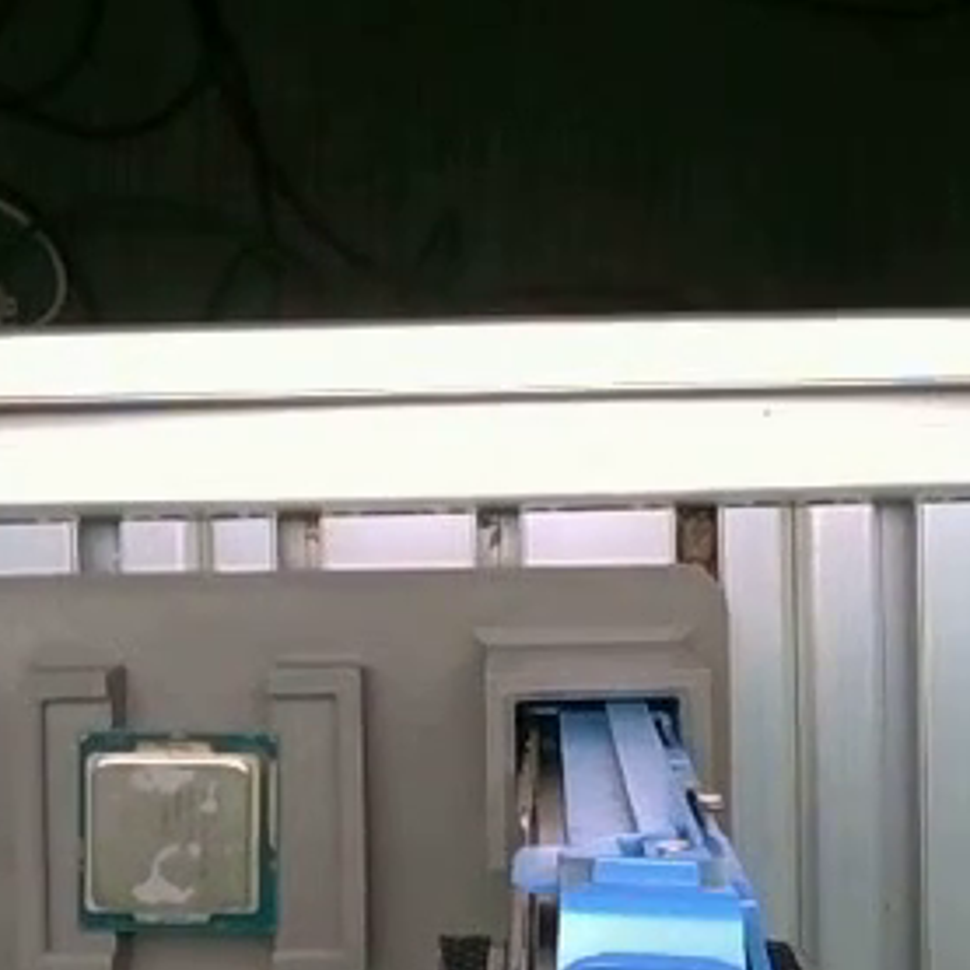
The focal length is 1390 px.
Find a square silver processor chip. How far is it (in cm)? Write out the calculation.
Position in the image: (176, 831)
Endpoints: (78, 833), (274, 833)
Size in pixels = 274 − 78 = 196 px
Real size ≈ 3.6 cm
Depth = focal length × real size ÷ size in pixels = 1390 × 3.6 ÷ 196 = 25.5 cm
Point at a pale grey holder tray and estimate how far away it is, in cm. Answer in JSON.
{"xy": [386, 649], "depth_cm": 27.0}
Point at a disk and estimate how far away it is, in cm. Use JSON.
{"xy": [653, 950], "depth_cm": 12.7}
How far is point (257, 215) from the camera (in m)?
1.111
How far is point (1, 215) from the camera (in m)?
1.110
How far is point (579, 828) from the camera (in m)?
0.167
